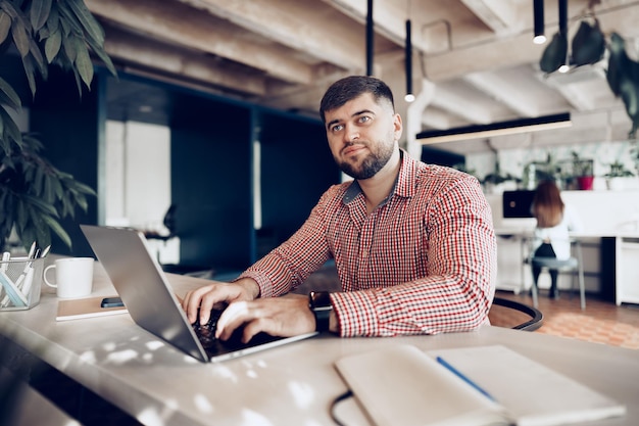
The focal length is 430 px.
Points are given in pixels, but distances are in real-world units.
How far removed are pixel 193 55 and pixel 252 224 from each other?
2566 millimetres

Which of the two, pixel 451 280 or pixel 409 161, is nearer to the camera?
pixel 451 280

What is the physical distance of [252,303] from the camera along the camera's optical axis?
3.13ft

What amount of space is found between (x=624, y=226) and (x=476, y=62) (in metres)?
3.00

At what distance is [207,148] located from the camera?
634cm

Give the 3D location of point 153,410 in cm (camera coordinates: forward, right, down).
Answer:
(65, -25, 30)

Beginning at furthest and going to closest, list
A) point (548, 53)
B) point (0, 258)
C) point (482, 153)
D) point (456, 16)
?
point (482, 153), point (456, 16), point (0, 258), point (548, 53)

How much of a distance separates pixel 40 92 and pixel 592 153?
13.0 metres

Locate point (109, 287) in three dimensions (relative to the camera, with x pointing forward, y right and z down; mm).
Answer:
(1584, -776, 275)

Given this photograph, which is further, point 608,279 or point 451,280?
point 608,279

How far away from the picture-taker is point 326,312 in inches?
38.1

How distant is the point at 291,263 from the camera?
1618 mm

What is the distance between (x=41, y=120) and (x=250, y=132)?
239 cm

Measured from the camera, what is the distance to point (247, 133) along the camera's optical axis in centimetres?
578

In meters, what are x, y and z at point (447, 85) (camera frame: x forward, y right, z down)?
(7.93, 2.37, -2.36)

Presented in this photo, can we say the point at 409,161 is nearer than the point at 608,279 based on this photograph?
Yes

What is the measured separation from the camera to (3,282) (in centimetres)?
117

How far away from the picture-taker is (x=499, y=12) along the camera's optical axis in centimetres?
443

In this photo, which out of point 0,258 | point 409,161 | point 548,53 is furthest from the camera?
point 409,161

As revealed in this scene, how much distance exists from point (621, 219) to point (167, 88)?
6.09 m

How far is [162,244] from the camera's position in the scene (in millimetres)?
7137

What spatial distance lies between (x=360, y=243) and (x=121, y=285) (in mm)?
850

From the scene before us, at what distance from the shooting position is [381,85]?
1560mm
